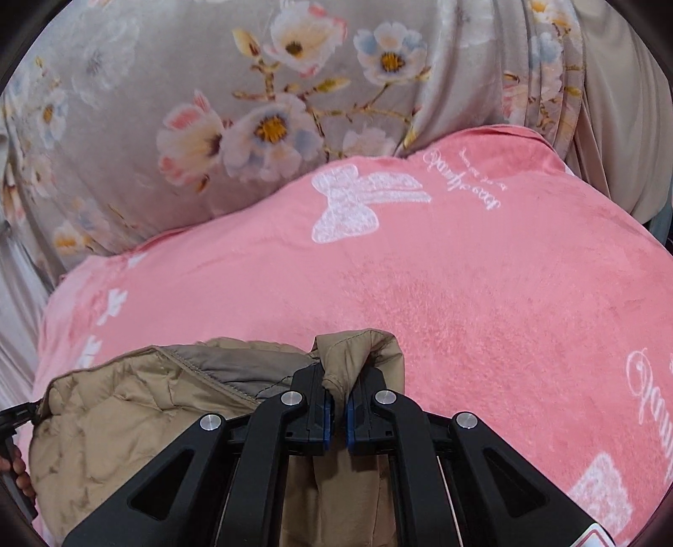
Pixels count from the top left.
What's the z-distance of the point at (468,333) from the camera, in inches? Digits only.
8.3

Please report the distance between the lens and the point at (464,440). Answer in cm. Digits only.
5.6

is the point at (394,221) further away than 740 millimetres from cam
No

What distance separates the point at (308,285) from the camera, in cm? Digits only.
32.0

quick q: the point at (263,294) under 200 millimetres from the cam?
No

